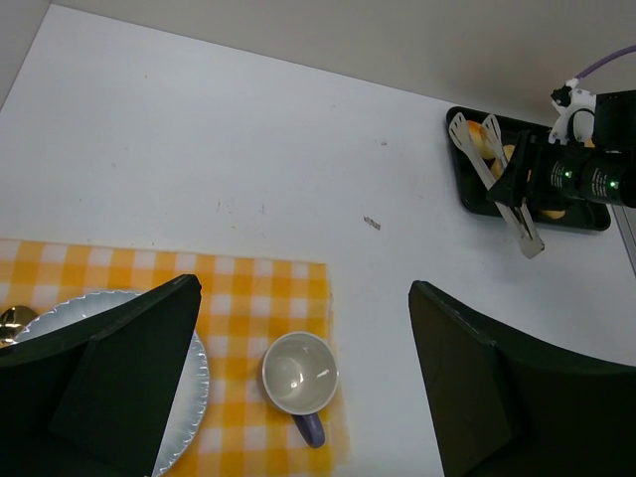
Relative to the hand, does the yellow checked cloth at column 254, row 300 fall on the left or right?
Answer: left
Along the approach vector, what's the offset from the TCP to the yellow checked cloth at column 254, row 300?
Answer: approx. 180 mm
